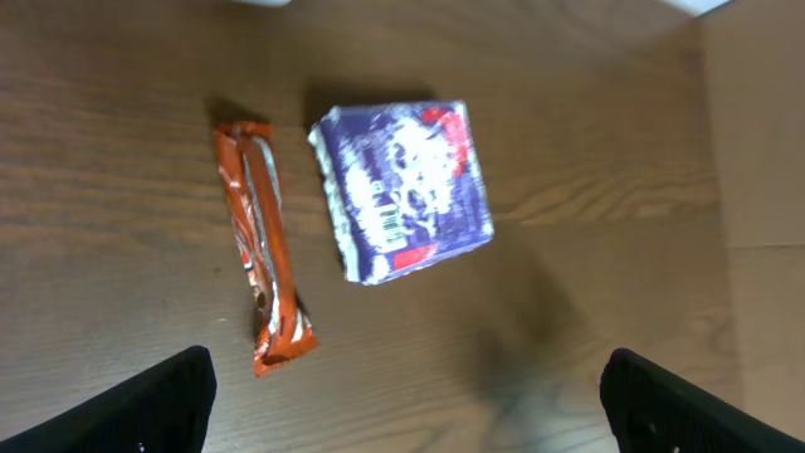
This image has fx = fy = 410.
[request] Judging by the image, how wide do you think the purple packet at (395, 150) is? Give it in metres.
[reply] 0.126 metres
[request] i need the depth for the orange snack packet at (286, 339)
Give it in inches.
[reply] 10.7 inches
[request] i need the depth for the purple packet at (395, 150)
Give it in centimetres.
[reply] 29.8 centimetres
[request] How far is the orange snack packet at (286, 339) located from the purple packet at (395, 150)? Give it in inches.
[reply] 6.0 inches
